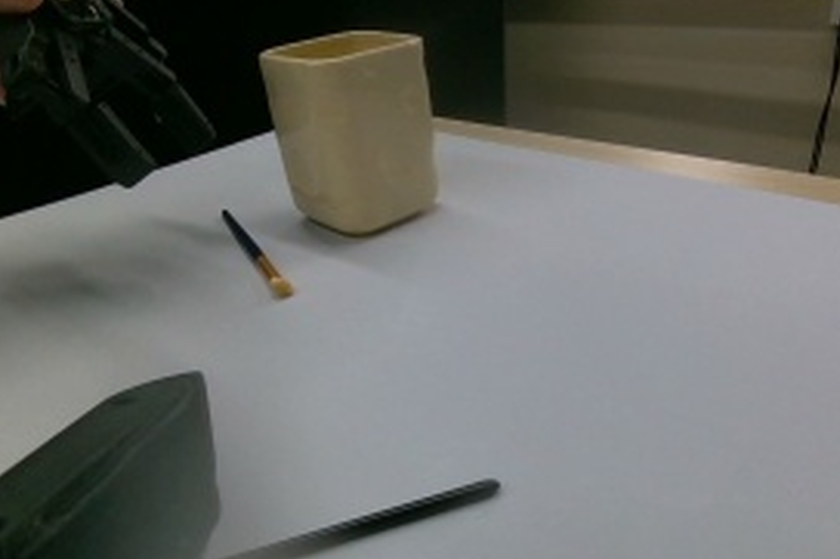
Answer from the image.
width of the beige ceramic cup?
10cm or so.
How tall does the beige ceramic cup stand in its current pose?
It stands 11cm high.
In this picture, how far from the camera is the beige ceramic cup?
39cm.
